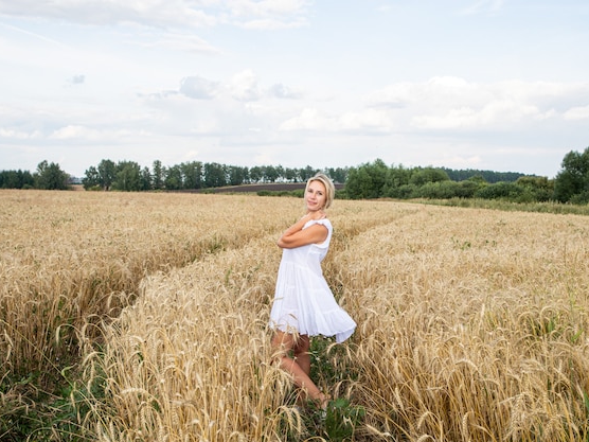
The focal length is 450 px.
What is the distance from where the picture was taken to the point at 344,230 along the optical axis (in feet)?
55.2

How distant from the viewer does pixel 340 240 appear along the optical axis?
14.6 metres

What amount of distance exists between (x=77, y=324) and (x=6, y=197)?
37418 mm

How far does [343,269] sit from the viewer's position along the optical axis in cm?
857

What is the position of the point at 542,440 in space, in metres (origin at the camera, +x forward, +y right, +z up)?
(2.86, 1.62, -1.43)

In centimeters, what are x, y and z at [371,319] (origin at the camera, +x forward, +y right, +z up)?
(534, 92, -118)

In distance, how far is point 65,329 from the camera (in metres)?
6.05

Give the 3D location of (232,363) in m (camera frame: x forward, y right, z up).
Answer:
(3.51, -0.48, -1.11)

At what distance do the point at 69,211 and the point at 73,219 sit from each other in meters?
5.56

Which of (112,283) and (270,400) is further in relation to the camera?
(112,283)

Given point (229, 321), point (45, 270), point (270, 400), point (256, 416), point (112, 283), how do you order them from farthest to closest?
point (112, 283)
point (45, 270)
point (229, 321)
point (270, 400)
point (256, 416)

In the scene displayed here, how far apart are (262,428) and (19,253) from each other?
7.13 meters

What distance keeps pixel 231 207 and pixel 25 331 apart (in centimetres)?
2216

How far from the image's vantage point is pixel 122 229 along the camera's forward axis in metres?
13.3

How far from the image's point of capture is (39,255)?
26.1 feet

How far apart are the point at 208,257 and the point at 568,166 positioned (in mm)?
80946

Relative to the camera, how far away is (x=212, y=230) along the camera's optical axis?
14141mm

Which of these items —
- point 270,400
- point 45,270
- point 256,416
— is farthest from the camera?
point 45,270

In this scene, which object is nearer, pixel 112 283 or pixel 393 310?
pixel 393 310

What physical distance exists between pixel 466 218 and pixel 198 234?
44.6 feet

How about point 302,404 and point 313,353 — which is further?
point 313,353

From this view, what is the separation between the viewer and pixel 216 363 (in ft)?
11.7

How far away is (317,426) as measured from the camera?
370cm
